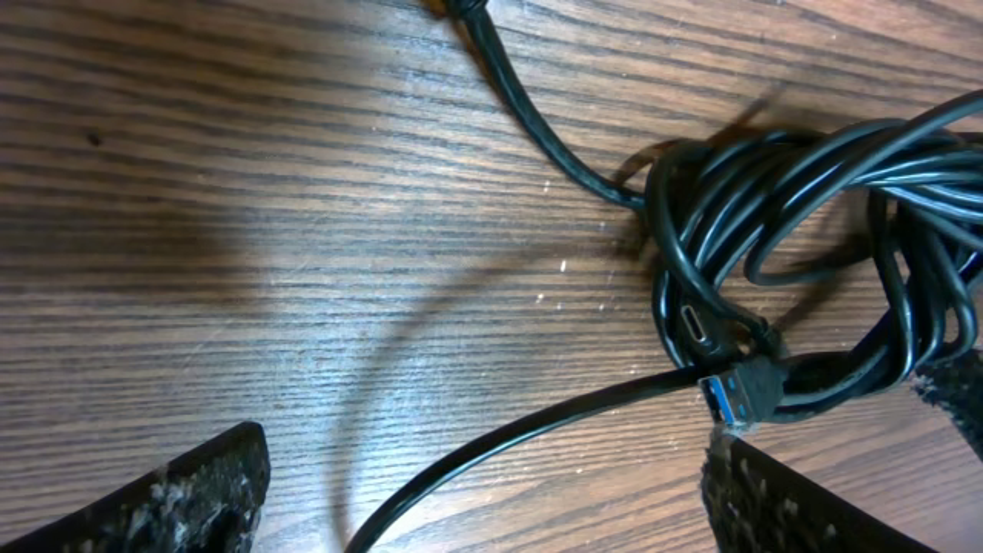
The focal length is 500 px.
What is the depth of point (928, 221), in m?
0.138
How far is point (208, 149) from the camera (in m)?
0.096
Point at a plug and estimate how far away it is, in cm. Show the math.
Position in the image: (742, 390)
Endpoints: (735, 363), (760, 421)
Size in the image = sqrt((760 - 735)**2 + (421 - 363)**2) = 63 px
Physical size ~ 1.7 cm
Depth = focal length * physical size / size in the image = 500 * 1.7 / 63 = 13.5 cm
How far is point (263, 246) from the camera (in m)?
0.107
